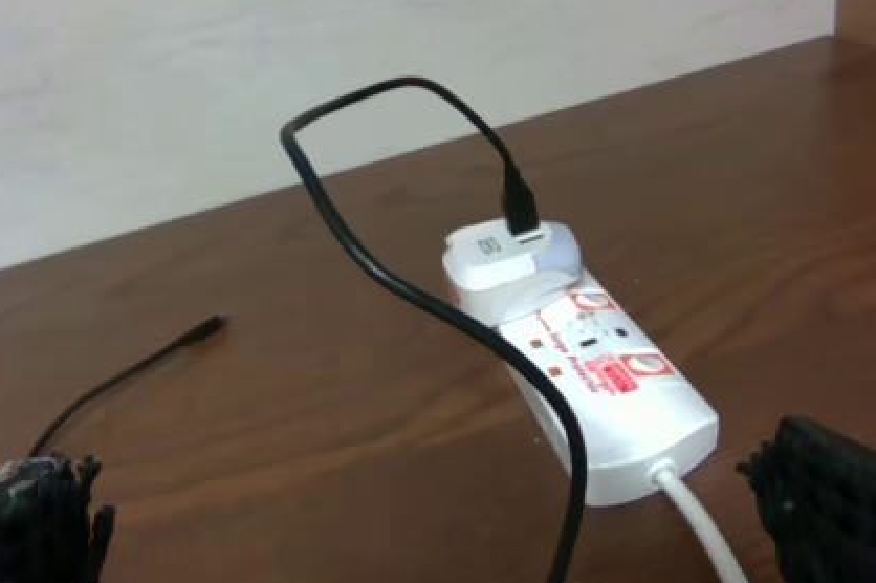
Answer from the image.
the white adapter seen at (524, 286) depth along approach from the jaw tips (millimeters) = 234
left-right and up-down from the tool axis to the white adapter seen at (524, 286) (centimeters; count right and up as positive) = [+6.1, -8.8]
